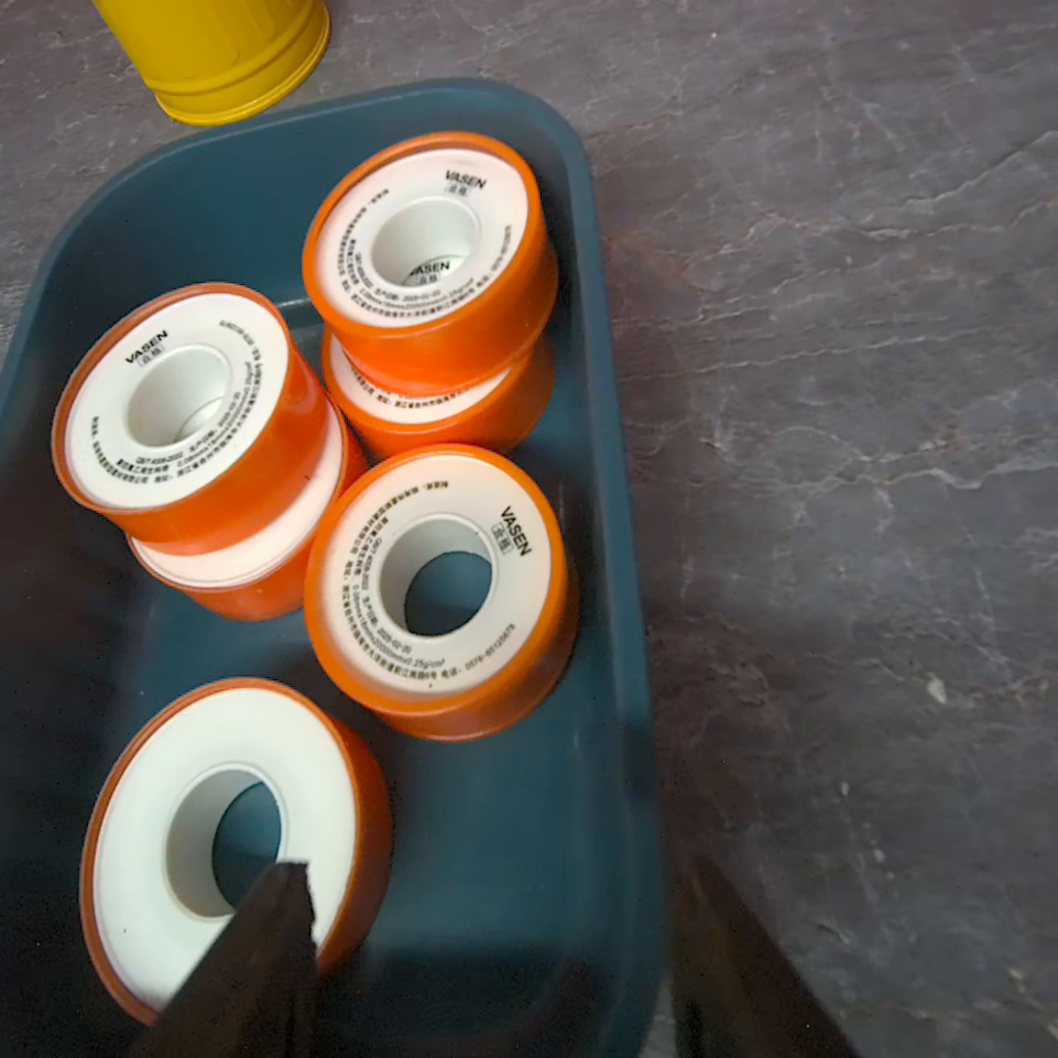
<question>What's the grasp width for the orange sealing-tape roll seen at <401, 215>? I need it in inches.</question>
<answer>around 2.6 in</answer>
